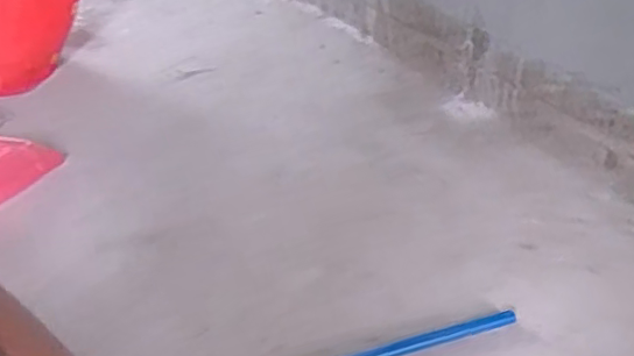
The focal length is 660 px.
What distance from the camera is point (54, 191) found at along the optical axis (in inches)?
46.46

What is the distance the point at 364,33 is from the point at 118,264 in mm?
920

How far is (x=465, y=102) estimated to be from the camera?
1.367 m

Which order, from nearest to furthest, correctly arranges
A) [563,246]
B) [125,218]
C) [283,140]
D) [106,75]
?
[563,246] → [125,218] → [283,140] → [106,75]

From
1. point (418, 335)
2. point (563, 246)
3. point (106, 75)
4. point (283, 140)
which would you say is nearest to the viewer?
point (418, 335)

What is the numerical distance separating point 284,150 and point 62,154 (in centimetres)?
41.0

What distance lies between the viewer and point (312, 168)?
121.2 centimetres

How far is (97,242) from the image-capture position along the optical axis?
1.072 metres

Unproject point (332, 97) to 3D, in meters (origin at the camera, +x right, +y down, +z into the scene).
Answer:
(0.037, -0.173, 1.440)

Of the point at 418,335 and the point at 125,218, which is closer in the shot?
the point at 418,335

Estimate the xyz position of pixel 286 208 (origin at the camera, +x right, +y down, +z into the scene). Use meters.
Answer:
(-0.051, 0.054, 1.126)

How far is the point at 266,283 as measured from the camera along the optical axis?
976mm

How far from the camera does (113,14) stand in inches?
73.62

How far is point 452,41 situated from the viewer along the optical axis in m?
1.383

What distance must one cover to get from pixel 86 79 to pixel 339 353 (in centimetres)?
98.1

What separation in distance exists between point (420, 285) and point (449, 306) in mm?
59

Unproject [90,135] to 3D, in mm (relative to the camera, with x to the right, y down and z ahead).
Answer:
(-436, -79, 1318)

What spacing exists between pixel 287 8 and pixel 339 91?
0.463m

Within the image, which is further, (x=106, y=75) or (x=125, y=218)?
(x=106, y=75)

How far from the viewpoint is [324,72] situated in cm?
151.2

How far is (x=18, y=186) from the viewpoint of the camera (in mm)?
1153

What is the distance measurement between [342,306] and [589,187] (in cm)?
50.5

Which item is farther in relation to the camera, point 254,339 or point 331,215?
point 331,215
